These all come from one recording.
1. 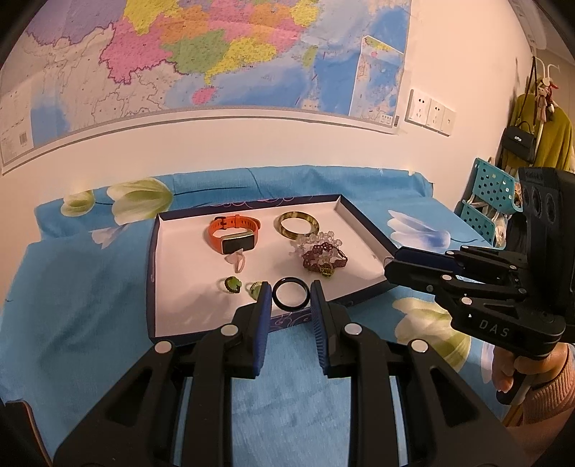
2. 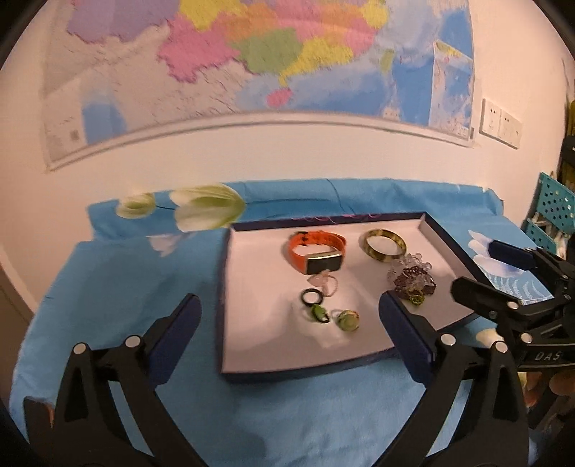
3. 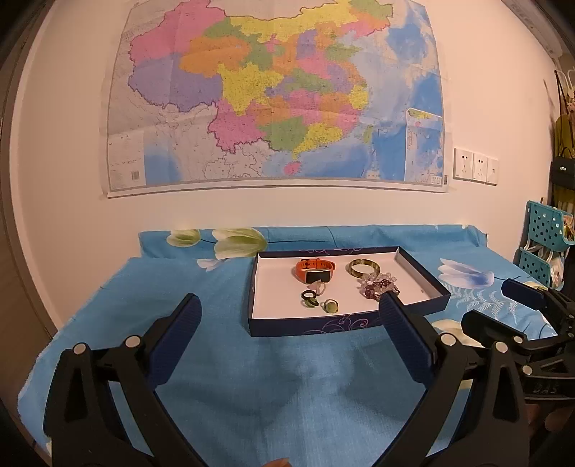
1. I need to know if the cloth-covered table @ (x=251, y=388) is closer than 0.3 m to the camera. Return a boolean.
True
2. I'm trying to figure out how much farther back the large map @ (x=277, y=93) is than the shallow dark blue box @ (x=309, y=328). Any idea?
0.153 m
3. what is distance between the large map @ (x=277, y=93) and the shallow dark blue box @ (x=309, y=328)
0.439 m
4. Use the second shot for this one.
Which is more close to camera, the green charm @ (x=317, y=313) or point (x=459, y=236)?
The green charm @ (x=317, y=313)
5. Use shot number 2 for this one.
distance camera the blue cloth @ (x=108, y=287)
0.200 m
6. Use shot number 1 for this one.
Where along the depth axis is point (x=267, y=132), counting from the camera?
0.360 m
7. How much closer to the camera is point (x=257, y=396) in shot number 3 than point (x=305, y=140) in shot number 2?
0.152 m
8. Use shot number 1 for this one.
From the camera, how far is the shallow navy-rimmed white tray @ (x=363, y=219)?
0.331 m
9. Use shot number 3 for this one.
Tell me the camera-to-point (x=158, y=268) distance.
0.389 m
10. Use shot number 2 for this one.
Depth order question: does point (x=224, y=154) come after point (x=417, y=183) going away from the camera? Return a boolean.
False
